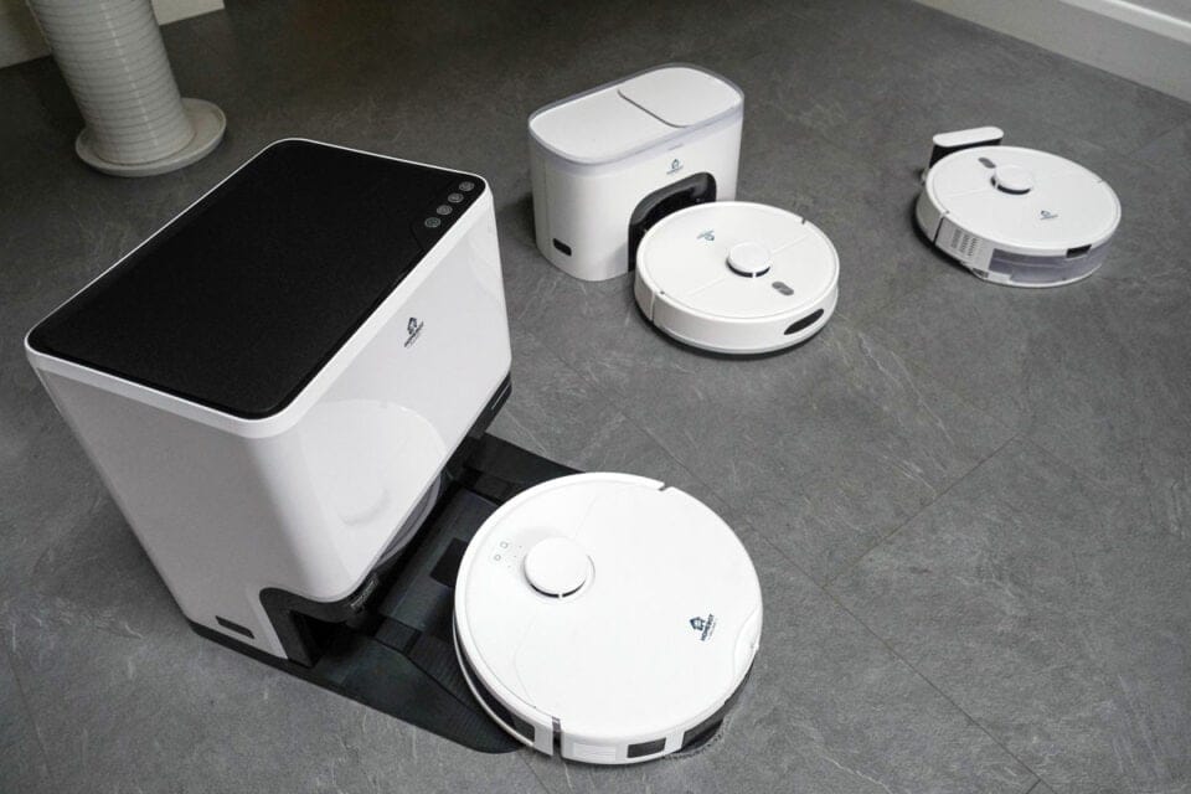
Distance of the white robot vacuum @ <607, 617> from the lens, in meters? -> approx. 1.567 meters
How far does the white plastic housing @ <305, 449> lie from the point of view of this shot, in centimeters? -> approx. 131.5 centimeters
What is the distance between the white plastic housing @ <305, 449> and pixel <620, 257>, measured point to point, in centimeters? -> approx. 97.0 centimeters
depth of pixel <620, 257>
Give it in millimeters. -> approx. 2192 millimeters
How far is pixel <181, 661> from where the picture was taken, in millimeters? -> approx. 1671 millimeters
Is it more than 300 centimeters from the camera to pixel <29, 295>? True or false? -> false
